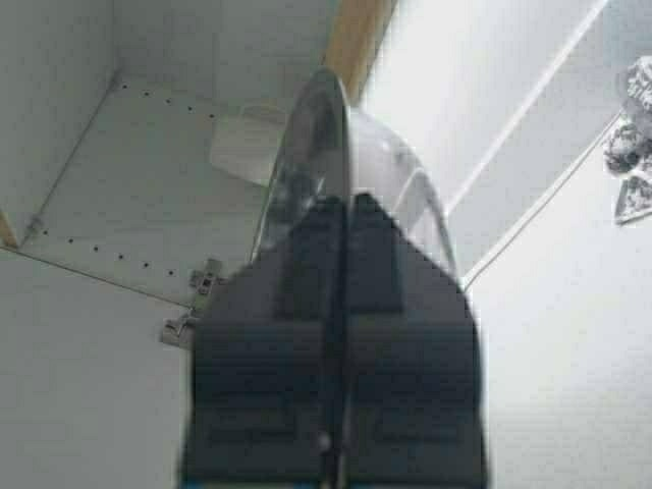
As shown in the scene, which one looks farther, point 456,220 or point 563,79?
point 456,220

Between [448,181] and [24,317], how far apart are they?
1.923 feet

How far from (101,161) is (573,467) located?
1.940 ft

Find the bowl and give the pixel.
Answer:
(317, 153)

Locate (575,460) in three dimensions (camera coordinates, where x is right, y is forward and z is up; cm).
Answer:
(18.9, 56.4, -20.3)

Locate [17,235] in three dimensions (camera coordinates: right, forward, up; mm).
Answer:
(-358, 686, -10)

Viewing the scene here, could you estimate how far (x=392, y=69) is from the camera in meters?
0.807

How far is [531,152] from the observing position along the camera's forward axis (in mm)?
865

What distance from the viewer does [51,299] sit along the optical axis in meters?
0.687

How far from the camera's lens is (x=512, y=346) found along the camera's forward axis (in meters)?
0.771

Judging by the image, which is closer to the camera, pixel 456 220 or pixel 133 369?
pixel 133 369

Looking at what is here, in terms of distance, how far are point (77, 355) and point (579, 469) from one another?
0.498 metres

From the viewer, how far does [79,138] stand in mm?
760

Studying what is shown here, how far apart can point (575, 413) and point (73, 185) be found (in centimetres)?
57.9

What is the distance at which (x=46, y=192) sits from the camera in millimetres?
721

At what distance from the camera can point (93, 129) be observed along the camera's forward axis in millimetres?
766

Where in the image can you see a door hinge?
(195, 307)

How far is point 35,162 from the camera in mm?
669
